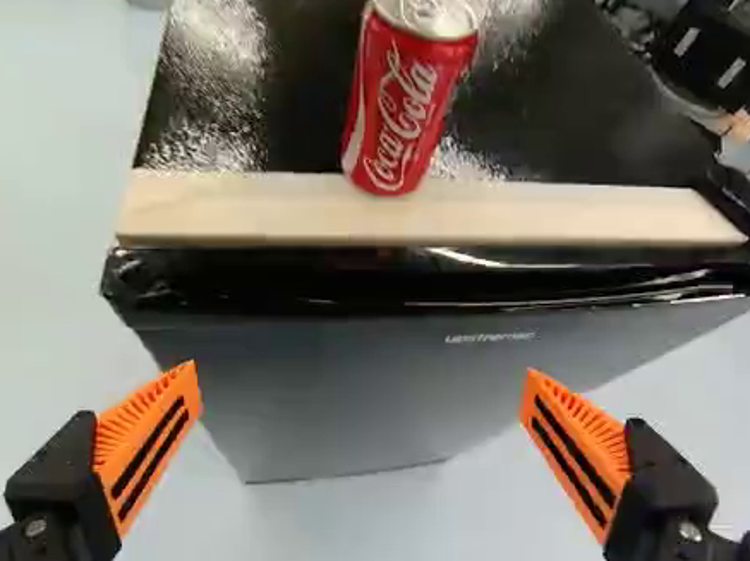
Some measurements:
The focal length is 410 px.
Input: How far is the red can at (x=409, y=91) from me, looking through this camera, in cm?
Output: Close to 20.5 centimeters.
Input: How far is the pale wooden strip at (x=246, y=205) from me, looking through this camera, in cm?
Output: Close to 25.2 centimeters.
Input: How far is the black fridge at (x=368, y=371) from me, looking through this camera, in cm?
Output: Close to 34.0 centimeters.
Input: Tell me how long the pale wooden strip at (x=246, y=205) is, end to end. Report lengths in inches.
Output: It's about 16.7 inches long.
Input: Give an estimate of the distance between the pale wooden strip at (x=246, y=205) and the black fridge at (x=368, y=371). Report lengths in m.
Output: Around 0.168 meters, point to point.
